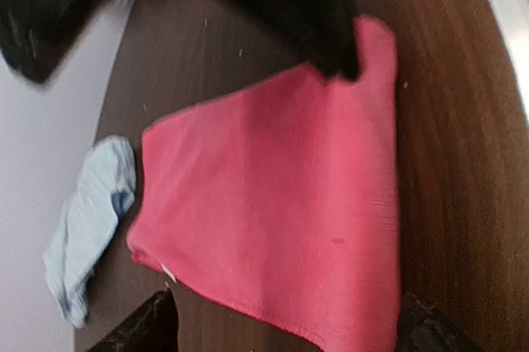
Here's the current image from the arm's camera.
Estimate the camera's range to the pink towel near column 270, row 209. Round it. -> Around 20 cm
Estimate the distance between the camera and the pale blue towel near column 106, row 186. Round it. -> Around 37 cm
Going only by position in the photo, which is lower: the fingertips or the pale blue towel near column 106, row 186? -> The fingertips
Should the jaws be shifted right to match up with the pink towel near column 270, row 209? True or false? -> False
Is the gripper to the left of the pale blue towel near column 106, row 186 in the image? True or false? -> False
